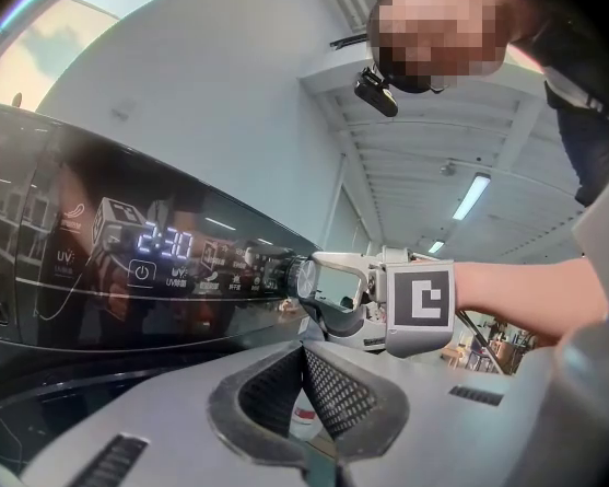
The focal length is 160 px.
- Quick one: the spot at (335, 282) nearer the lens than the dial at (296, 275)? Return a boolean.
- false
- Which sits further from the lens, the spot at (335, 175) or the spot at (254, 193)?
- the spot at (335, 175)
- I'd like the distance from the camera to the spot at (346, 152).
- ~2.15 meters
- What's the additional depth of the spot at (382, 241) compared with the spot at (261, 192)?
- ~4.29 meters
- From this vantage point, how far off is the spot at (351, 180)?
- ~2.67 meters
